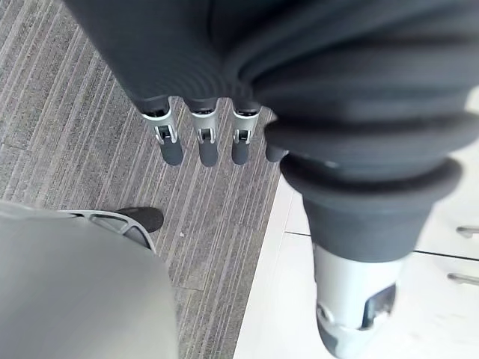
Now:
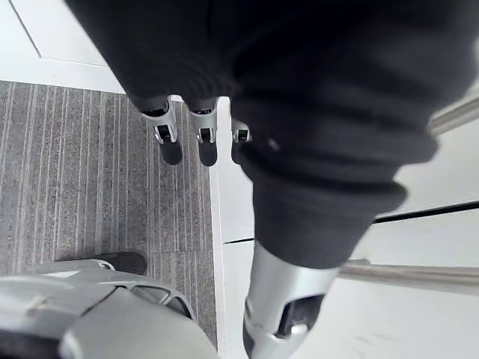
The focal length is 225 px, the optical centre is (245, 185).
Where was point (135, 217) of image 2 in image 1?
[220, 186]
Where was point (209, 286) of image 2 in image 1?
[254, 258]
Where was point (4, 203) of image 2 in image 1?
[129, 138]
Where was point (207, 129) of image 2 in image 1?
on the gripper
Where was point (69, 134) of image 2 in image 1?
hidden
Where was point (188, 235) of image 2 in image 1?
[251, 214]
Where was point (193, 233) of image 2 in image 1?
[255, 214]
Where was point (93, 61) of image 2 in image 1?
hidden
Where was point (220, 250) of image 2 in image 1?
[278, 235]
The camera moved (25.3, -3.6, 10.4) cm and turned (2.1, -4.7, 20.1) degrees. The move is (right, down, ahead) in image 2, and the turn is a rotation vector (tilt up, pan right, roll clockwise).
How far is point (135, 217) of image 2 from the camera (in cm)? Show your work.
Match in image 1: (220, 186)
Lens distortion: small
With the camera's turn undone = (220, 186) rotated by (-2.1, 4.7, -20.1) degrees = (241, 199)
Shift in x = 241 - 135 = 106 px
Pixels from centre = 241 - 245 = -4 px
Depth = (focal length * move right - pixels from centre * move ahead) / shift = (225 * 25.3 - (-4) * 10.4) / 106 = (5692.5 - (-41.6)) / 106 = 5734.1 / 106 = 54.1 cm
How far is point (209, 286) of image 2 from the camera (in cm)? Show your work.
Match in image 1: (254, 258)
Lens distortion: small
With the camera's turn undone = (254, 258) rotated by (-2.1, 4.7, -20.1) degrees = (299, 257)
Shift in x = 299 - 209 = 90 px
Pixels from centre = 299 - 245 = 54 px
Depth = (focal length * move right - pixels from centre * move ahead) / shift = (225 * 25.3 - 54 * 10.4) / 90 = (5692.5 - 561.6) / 90 = 5130.9 / 90 = 57.0 cm
